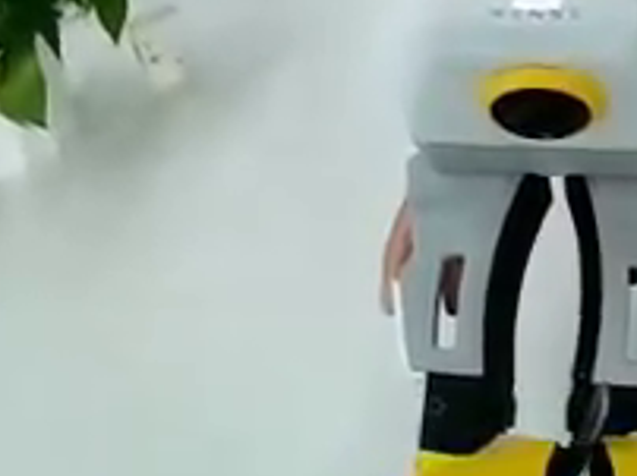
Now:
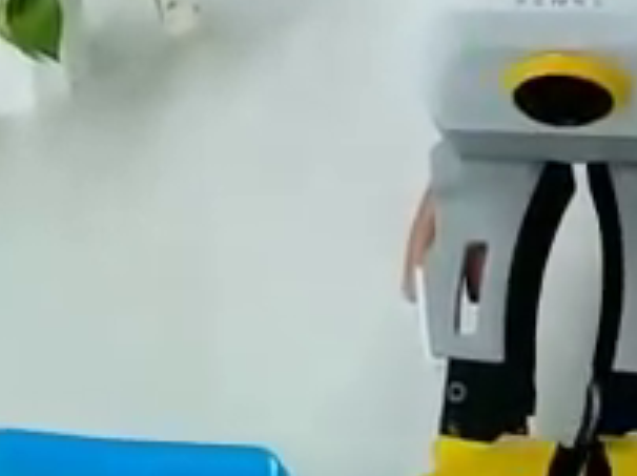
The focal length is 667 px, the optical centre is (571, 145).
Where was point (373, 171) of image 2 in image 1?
[366, 225]
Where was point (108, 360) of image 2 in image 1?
[125, 435]
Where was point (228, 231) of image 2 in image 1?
[229, 296]
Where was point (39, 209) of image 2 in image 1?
[40, 280]
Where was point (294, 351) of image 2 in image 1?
[305, 417]
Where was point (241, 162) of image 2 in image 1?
[235, 222]
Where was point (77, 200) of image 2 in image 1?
[76, 269]
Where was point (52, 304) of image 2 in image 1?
[62, 379]
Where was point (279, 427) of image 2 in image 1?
out of view
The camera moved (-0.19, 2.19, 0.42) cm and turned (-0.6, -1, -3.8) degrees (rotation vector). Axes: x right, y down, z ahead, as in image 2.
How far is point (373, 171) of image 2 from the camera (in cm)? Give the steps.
Match in image 1: (366, 225)
Lens distortion: too large to triangulate
Depth ≈ 40.8 cm
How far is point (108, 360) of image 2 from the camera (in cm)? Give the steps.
Match in image 1: (125, 435)
Lens distortion: too large to triangulate
Depth ≈ 25.0 cm
